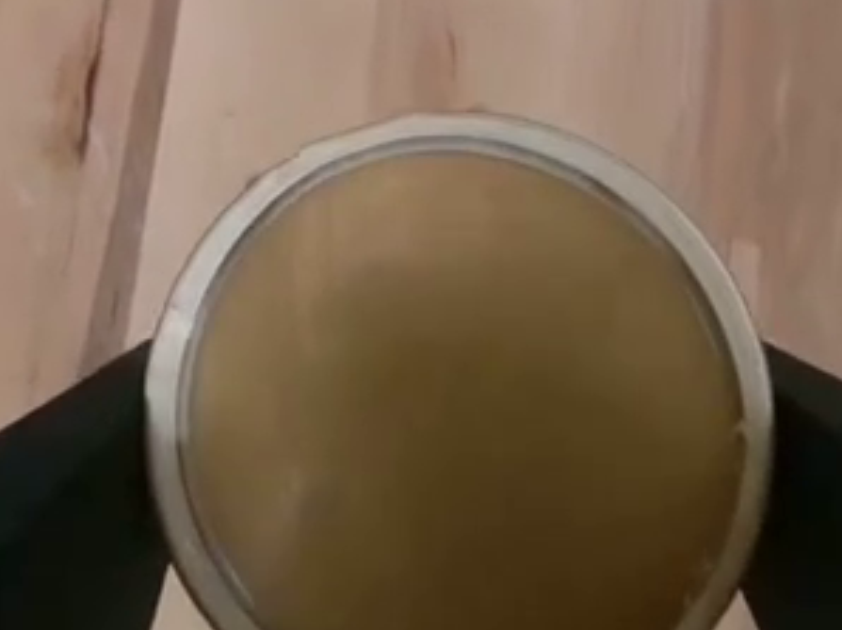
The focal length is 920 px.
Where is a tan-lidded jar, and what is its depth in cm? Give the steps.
Position in the image: (461, 388)
Opposite edges: (151, 418), (769, 418)
Span in the image = 769 - 151 = 618 px
Real span ~ 5.8 cm
Distance from the camera = focal length * real span / span in the image = 920 * 5.8 / 618 = 8.6 cm
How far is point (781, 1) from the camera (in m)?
0.20
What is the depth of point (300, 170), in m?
0.09
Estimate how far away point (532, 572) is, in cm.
8.4
